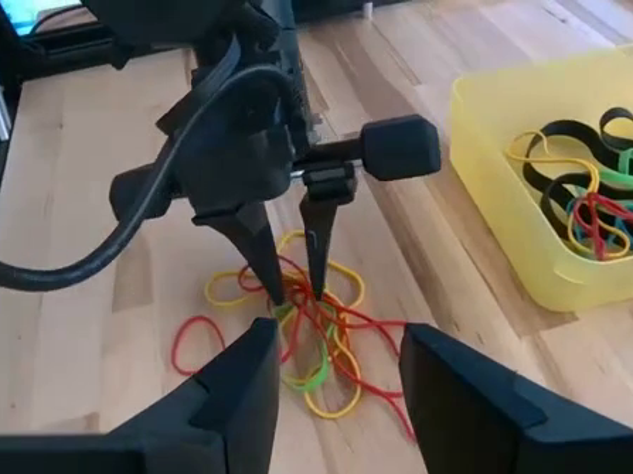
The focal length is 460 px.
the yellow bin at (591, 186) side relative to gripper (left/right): right
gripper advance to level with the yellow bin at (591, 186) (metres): 0.22
